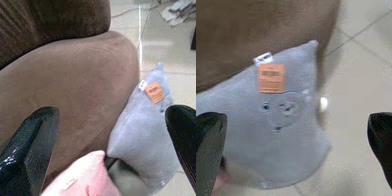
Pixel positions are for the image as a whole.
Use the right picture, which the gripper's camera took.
Does the orange tag at pixel <271, 77> fit in 80 millimeters of space side to side? yep
